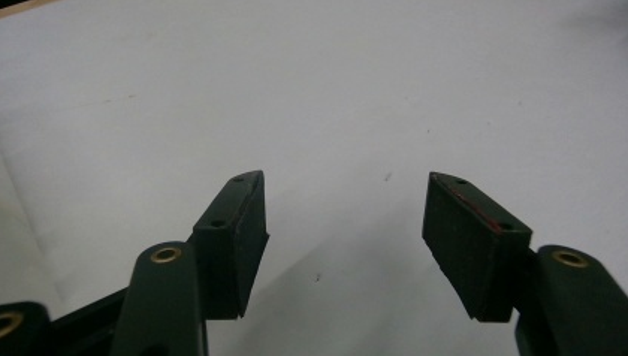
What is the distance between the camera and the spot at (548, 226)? 124 millimetres
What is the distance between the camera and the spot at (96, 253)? 127 millimetres
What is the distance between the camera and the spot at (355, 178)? 142 millimetres
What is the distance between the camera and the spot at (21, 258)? 127 millimetres
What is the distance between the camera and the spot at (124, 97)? 188 millimetres
